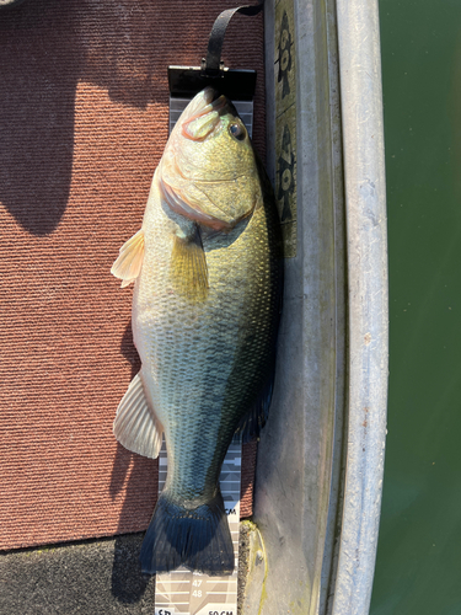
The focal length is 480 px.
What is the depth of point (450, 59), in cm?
54.8
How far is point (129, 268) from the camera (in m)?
0.484
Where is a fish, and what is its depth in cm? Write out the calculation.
Location: (199, 327)
Edges: (185, 563), (214, 91)
Span in pixels = sqrt((214 - 185)^2 + (563 - 91)^2) = 473 px
Physical span: about 45.0 cm
Depth = focal length * physical span / span in pixels = 480 * 45.0 / 473 = 45.7 cm
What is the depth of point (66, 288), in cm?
56.9
